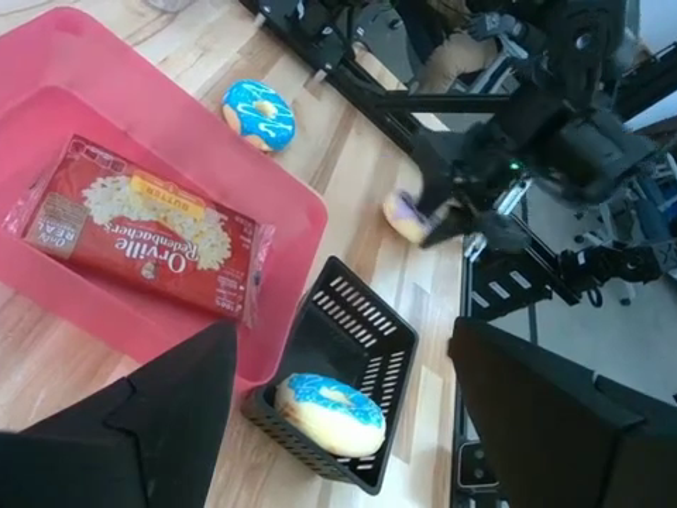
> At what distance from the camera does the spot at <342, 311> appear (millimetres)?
About 419 millimetres.
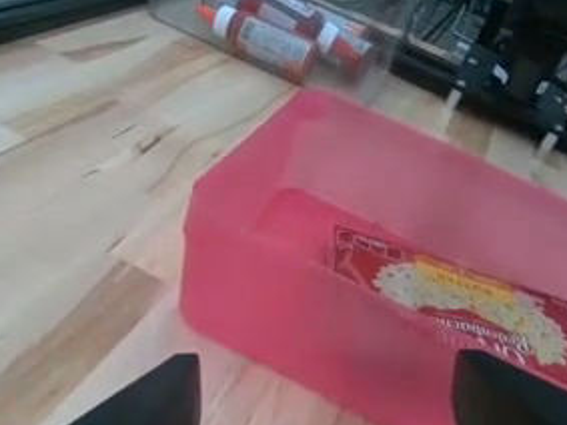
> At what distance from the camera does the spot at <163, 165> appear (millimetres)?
About 413 millimetres.
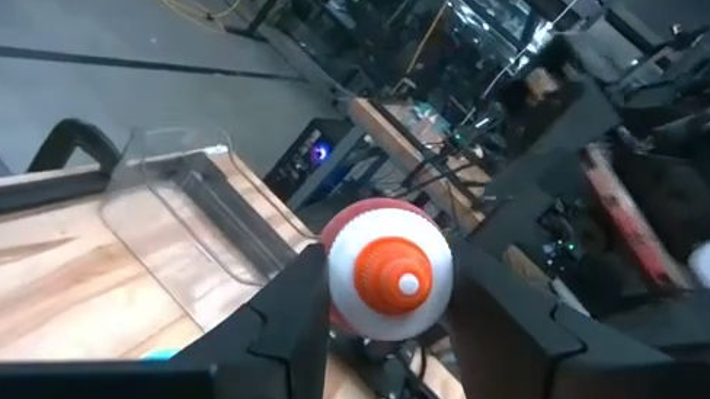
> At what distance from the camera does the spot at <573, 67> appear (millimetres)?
About 223 millimetres.
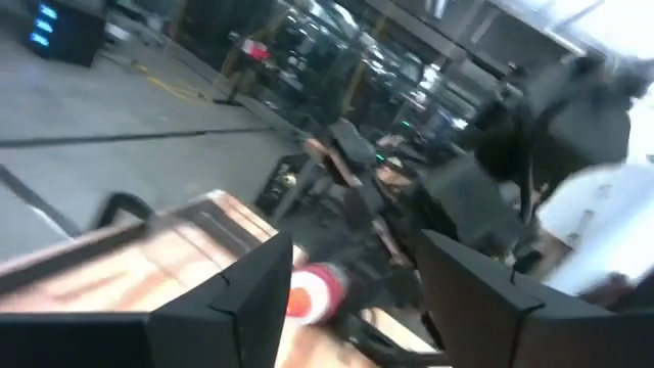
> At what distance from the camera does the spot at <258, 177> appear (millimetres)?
About 3291 millimetres.
